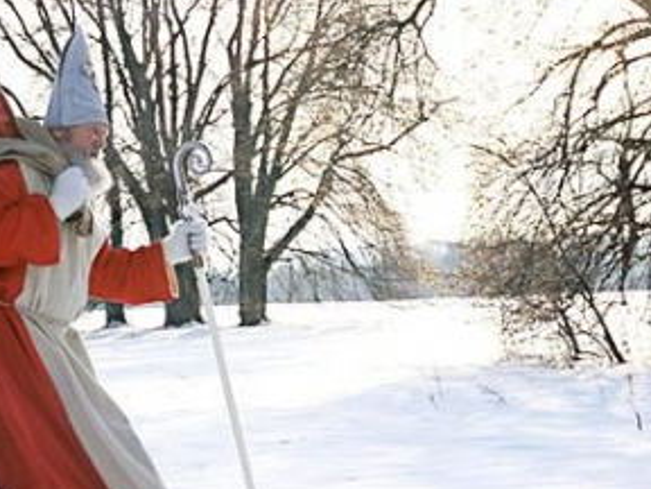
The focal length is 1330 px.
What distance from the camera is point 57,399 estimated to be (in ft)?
13.1

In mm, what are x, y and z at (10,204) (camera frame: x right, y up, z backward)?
(-949, 119, -3932)

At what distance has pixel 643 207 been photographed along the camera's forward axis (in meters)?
13.8

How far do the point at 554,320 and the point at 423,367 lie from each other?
1.41 meters

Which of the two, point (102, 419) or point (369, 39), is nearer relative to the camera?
point (102, 419)

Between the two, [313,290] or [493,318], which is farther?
[313,290]

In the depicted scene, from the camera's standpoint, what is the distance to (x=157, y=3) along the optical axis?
27.7 meters

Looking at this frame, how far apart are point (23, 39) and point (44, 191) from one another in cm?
2477

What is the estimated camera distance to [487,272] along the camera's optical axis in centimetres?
1368

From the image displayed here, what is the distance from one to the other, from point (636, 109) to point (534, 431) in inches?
250

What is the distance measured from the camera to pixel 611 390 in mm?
10776

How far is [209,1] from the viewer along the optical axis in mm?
27872

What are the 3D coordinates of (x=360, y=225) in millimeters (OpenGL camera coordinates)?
(684, 379, -26401)

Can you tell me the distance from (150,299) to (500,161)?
9504 millimetres

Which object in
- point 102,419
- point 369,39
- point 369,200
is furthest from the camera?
point 369,200

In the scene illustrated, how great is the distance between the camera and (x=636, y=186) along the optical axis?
532 inches

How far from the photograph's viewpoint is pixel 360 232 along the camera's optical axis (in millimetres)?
26479

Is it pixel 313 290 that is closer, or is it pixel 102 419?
pixel 102 419

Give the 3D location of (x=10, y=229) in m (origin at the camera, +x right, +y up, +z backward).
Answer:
(-0.93, 0.04, -3.85)

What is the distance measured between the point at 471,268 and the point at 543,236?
2.84 ft

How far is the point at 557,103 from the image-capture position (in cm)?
1409

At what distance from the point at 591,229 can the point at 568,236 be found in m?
0.32

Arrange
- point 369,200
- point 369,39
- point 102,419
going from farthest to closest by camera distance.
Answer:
1. point 369,200
2. point 369,39
3. point 102,419
